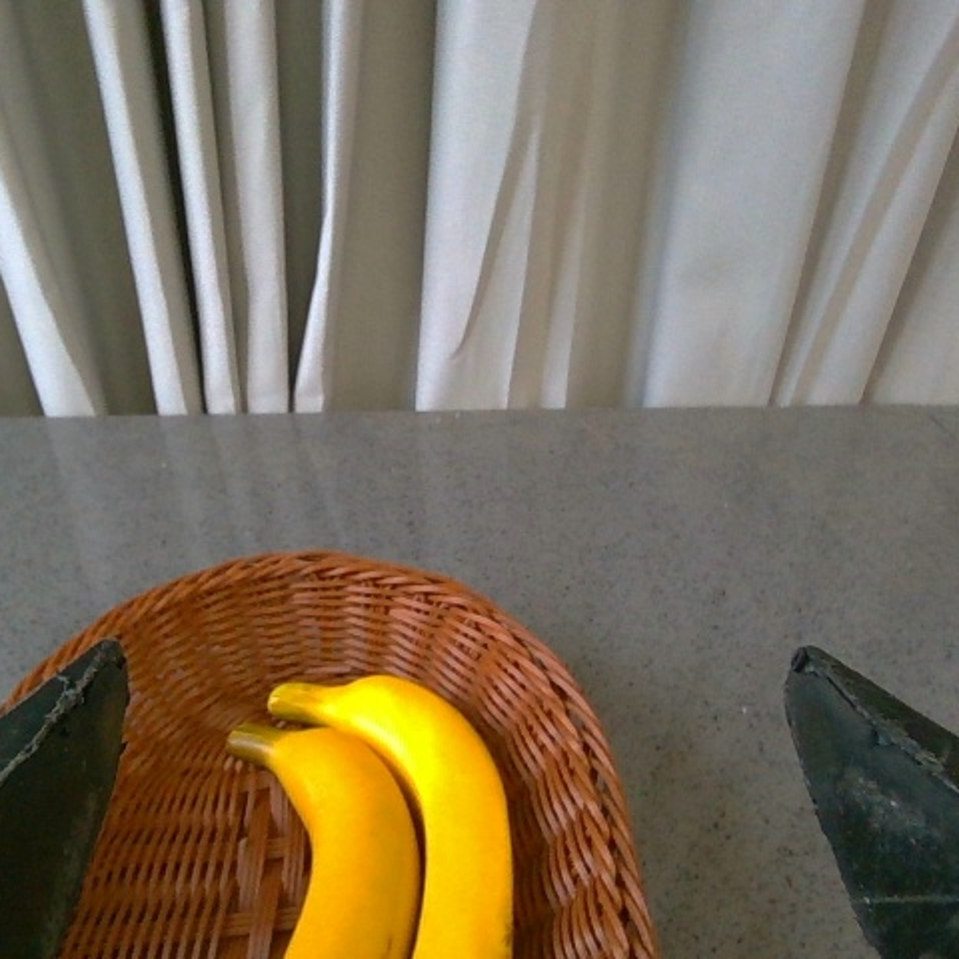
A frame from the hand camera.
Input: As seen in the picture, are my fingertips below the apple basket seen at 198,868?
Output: No.
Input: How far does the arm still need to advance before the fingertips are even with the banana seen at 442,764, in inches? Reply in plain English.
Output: Looks like 5.3 inches.
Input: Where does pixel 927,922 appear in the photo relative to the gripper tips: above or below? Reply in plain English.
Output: In the photo, pixel 927,922 is below the gripper tips.
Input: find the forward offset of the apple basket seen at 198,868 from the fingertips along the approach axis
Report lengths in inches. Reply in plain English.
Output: Roughly 4.6 inches ahead of the tips.
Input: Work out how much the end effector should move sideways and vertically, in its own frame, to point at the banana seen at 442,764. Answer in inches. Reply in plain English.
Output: To center the banana seen at 442,764 on the tool axis, the gripper moves 0.4 inches to the right and 6.8 inches down.
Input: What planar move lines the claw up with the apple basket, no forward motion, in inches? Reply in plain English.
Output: 3.3 inches to the left and 8.4 inches down in the end effector's frame.
